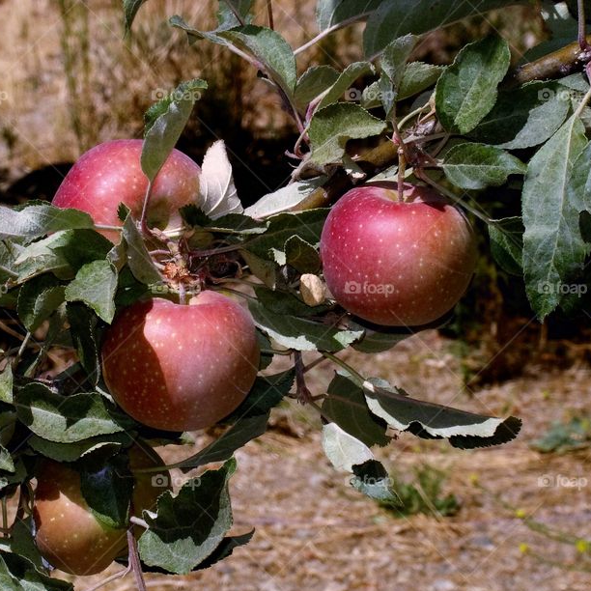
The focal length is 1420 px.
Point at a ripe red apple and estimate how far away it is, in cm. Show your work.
Pixel: (397, 255)
Endpoints: (322, 236), (472, 272)
Apparent size = sqrt((472 - 322)^2 + (272 - 236)^2) = 154 px
Physical size ≈ 7.4 cm
Depth = focal length * physical size / apparent size = 1420 * 7.4 / 154 = 68.2 cm
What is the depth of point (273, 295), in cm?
70.5
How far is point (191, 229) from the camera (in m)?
0.68
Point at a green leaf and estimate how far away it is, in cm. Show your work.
Pixel: (552, 219)
Endpoints: (545, 316), (560, 128)
Apparent size = sqrt((560 - 545)^2 + (316 - 128)^2) = 189 px
Physical size ≈ 8.5 cm
Depth = focal length * physical size / apparent size = 1420 * 8.5 / 189 = 63.9 cm
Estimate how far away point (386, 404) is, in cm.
73.1
